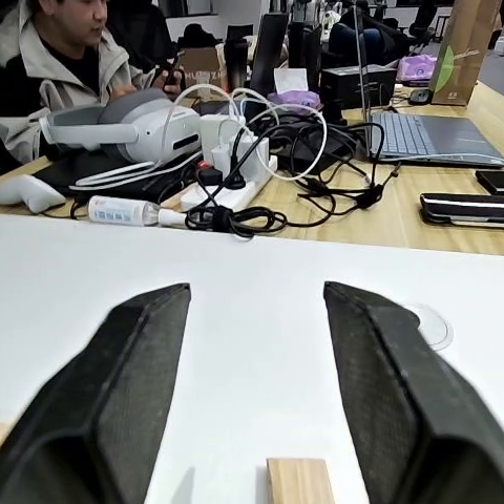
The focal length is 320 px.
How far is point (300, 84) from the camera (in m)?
0.934
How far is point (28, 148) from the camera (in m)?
0.883
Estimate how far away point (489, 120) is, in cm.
85.3
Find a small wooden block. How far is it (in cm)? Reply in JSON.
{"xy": [297, 480], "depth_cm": 19.3}
